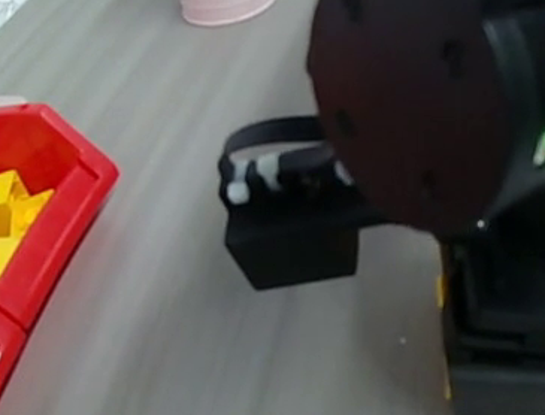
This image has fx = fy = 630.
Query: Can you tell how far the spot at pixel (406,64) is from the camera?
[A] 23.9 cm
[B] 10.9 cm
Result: B
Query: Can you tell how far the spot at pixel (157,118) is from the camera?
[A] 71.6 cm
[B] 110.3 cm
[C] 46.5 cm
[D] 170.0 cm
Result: C
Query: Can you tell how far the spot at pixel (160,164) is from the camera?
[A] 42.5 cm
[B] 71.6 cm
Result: A
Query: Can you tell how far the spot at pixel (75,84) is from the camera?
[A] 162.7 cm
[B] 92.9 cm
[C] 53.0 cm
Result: C
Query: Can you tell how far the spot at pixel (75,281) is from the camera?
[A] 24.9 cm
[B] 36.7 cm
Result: B
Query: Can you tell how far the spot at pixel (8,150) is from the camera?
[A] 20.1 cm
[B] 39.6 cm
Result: B
